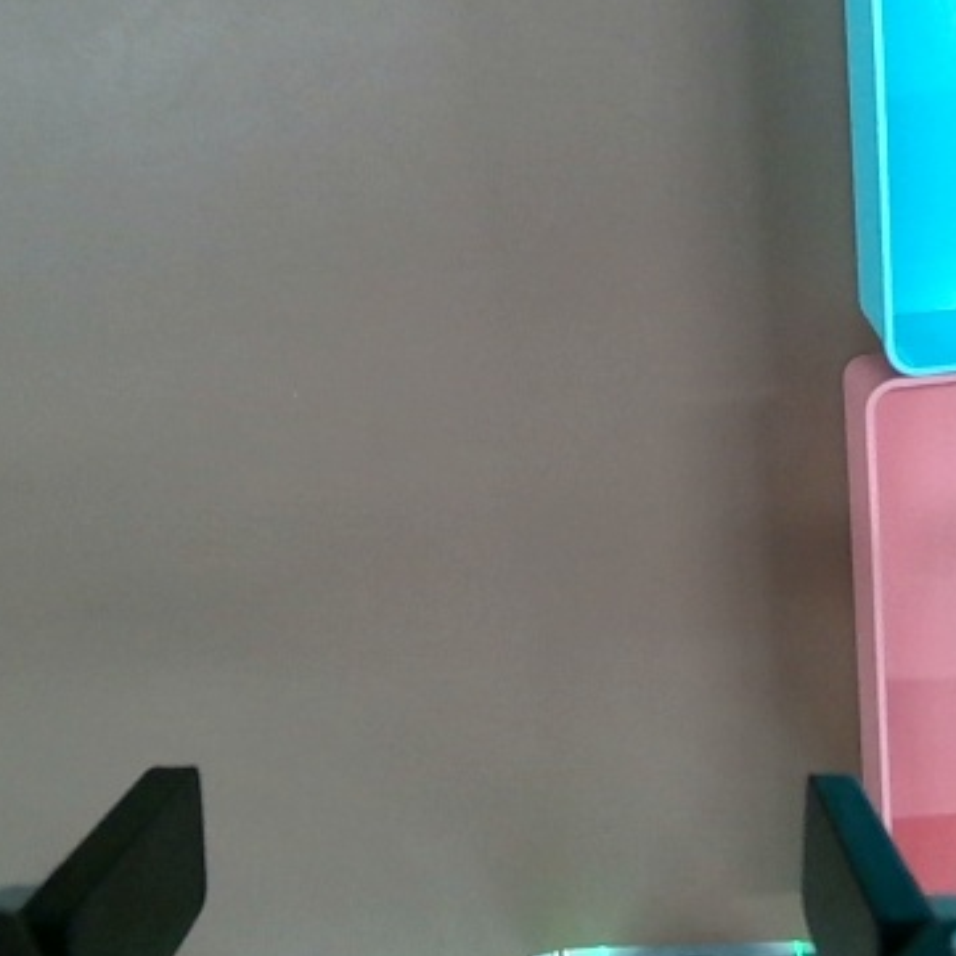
### If the blue bin at (x=875, y=75) were shoved to the left across the picture, would it head toward the middle or the edge?
the middle

### Pulling the pink-red tub at (x=875, y=658) to centre it in the picture: is the leading edge its right or left side?
left

